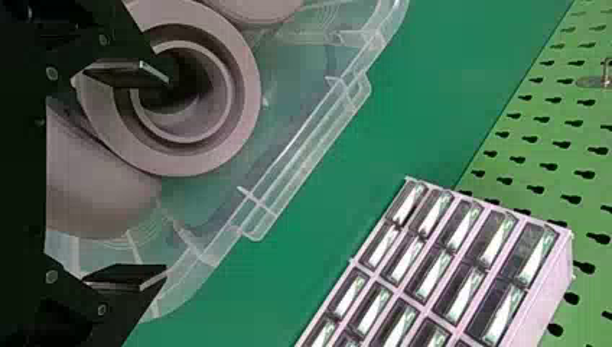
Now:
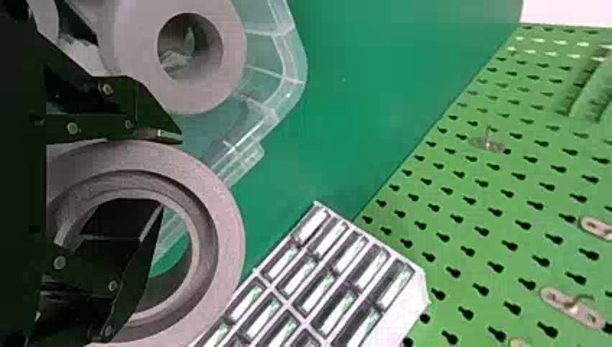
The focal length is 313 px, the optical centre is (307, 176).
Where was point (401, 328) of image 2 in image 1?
[547, 310]
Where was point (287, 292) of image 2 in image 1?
[396, 279]
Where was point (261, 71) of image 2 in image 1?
[349, 1]
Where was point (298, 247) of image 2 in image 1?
[397, 229]
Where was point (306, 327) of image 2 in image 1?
[428, 315]
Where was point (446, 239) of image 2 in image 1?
[576, 200]
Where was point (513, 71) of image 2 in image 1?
out of view
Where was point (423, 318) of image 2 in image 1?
[567, 299]
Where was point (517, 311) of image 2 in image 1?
out of view
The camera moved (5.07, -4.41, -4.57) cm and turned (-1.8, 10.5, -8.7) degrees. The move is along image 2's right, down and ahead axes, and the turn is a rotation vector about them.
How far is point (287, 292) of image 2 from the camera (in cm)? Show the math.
Same point in image 1: (396, 279)
Lens distortion: small
With the camera's turn undone = (396, 279) rotated by (1.8, -10.5, 8.7) degrees = (321, 273)
Disparity in x = 321 − 287 = 34 px
Pixels from centre = 321 − 307 = 14 px
Depth = (focal length × move right − pixels from centre × move ahead) ÷ disparity = (313 × 5.07 − 14 × (-4.57)) ÷ 34 = (1586.91 − (-63.98)) ÷ 34 = 1650.89 ÷ 34 = 48.6 cm
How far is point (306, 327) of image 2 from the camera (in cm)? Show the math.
Same point in image 1: (428, 315)
Lens distortion: small
With the camera's turn undone = (428, 315) rotated by (1.8, -10.5, 8.7) degrees = (345, 309)
Disparity in x = 345 − 306 = 39 px
Pixels from centre = 345 − 307 = 38 px
Depth = (focal length × move right − pixels from centre × move ahead) ÷ disparity = (313 × 5.07 − 38 × (-4.57)) ÷ 39 = (1586.91 − (-173.66)) ÷ 39 = 1760.57 ÷ 39 = 45.1 cm
